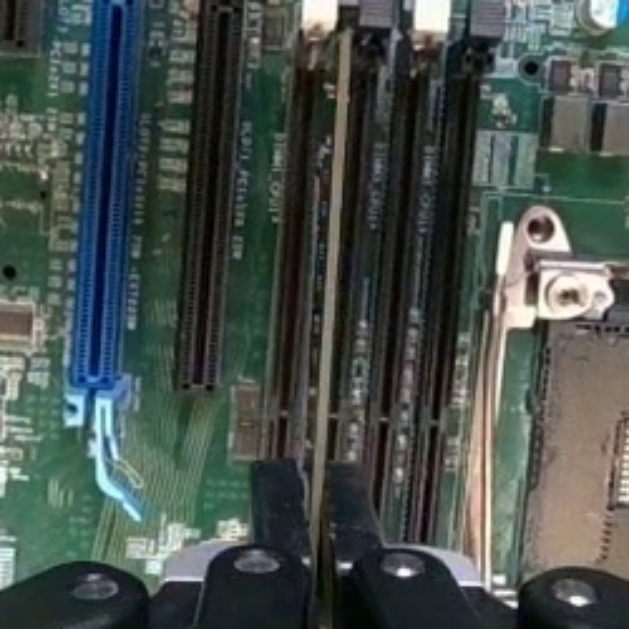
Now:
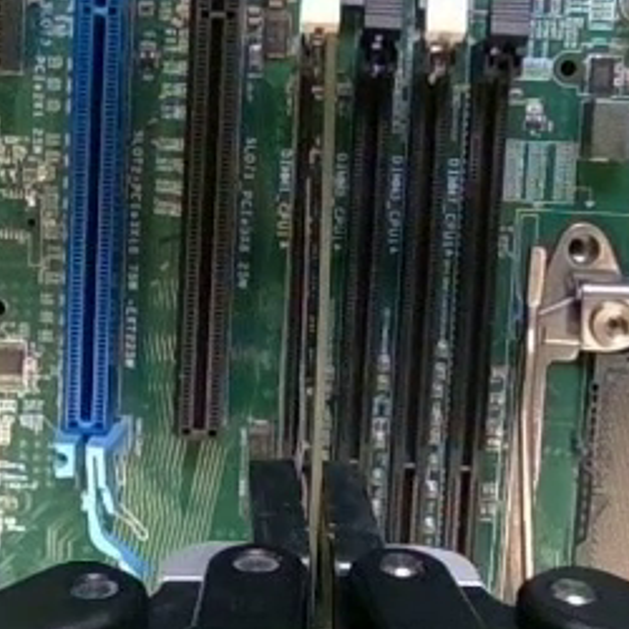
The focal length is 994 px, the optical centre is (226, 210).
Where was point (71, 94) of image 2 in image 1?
[87, 77]
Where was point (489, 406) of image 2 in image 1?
[455, 367]
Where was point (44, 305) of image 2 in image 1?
[53, 271]
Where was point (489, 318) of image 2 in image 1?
[457, 288]
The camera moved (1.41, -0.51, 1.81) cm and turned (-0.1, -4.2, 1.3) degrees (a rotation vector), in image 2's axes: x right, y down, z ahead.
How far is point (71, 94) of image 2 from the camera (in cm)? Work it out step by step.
Same point in image 1: (87, 77)
Lens distortion: small
With the camera's turn undone = (87, 77) rotated by (0.1, 4.2, -1.3) degrees = (158, 79)
Parallax in x = 158 - 71 = 87 px
Pixels from centre = 158 - 226 = -68 px
Depth = (focal length * move right - pixels from centre * move ahead) / parallax = (994 * 1.41 - (-68) * 1.81) / 87 = (1401.54 - (-123.08)) / 87 = 1524.62 / 87 = 17.5 cm
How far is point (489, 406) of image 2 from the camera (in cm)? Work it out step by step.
Same point in image 1: (455, 367)
Lens distortion: small
With the camera's turn undone = (455, 367) rotated by (0.1, 4.2, -1.3) degrees = (537, 362)
Parallax in x = 537 - 489 = 48 px
Pixels from centre = 537 - 226 = 311 px
Depth = (focal length * move right - pixels from centre * move ahead) / parallax = (994 * 1.41 - 311 * 1.81) / 48 = (1401.54 - 562.91) / 48 = 838.63 / 48 = 17.5 cm
